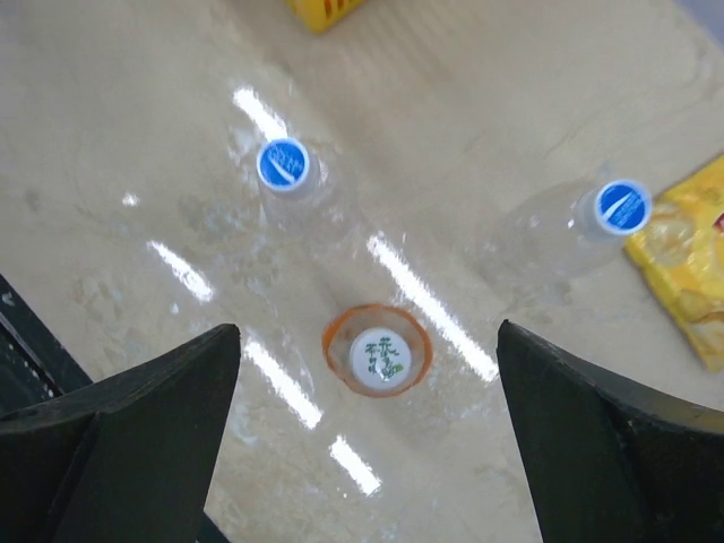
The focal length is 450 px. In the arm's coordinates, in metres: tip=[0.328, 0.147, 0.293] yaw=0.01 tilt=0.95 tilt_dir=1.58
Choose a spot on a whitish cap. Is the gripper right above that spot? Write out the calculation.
Whitish cap: at (379, 354)
Where the gripper would land: (367, 326)
Error right in the image ≈ 0.006 m
Error up in the image ≈ -0.013 m
Image right, in the arm's axes = (cos(yaw), sin(yaw)) = (cos(0.01), sin(0.01)) = (1.000, 0.010)
Image up, in the arm's axes = (-sin(yaw), cos(yaw)) = (-0.010, 1.000)
Move = error right × image right + error up × image up = 0.006 × (1.000, 0.010) + (-0.013) × (-0.010, 1.000) = (0.006, -0.013) m
Target = tip + move = (0.328, 0.147) + (0.006, -0.013) = (0.334, 0.134) m
Length of the move = √(0.006² + (-0.013)²) = 0.014 m
Lined up (within 0.02 m)? 0.014 < 0.02, so yes
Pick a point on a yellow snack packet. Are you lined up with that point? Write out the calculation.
Yellow snack packet: at (689, 256)
Where the gripper would land: (367, 326)
Error right in the image ≈ 0.303 m
Error up in the image ≈ 0.058 m
Image right, in the arm's axes = (cos(yaw), sin(yaw)) = (cos(0.01), sin(0.01)) = (1.000, 0.010)
Image up, in the arm's axes = (-sin(yaw), cos(yaw)) = (-0.010, 1.000)
Move = error right × image right + error up × image up = 0.303 × (1.000, 0.010) + 0.058 × (-0.010, 1.000) = (0.302, 0.061) m
Target = tip + move = (0.328, 0.147) + (0.302, 0.061) = (0.630, 0.208) m
Length of the move = √(0.302² + 0.061²) = 0.308 m
Lined up (within 0.02 m)? 0.308 ≥ 0.02, so no
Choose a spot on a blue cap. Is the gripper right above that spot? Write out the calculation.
Blue cap: at (621, 205)
Where the gripper would land: (367, 326)
Error right in the image ≈ 0.135 m
Error up in the image ≈ 0.063 m
Image right, in the arm's axes = (cos(yaw), sin(yaw)) = (cos(0.01), sin(0.01)) = (1.000, 0.010)
Image up, in the arm's axes = (-sin(yaw), cos(yaw)) = (-0.010, 1.000)
Move = error right × image right + error up × image up = 0.135 × (1.000, 0.010) + 0.063 × (-0.010, 1.000) = (0.134, 0.064) m
Target = tip + move = (0.328, 0.147) + (0.134, 0.064) = (0.462, 0.211) m
Length of the move = √(0.134² + 0.064²) = 0.148 m
Lined up (within 0.02 m)? 0.148 ≥ 0.02, so no
